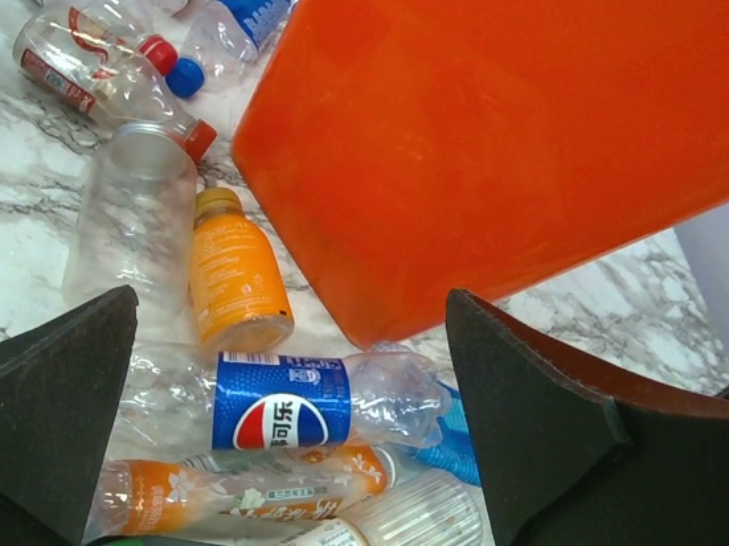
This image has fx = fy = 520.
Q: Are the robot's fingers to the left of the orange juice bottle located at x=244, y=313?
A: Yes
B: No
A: B
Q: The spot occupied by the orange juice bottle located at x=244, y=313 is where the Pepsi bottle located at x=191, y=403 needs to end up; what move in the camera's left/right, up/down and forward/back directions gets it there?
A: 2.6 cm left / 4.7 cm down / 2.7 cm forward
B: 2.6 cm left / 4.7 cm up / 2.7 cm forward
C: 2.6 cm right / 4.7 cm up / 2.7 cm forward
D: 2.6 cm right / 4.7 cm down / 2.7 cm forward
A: C
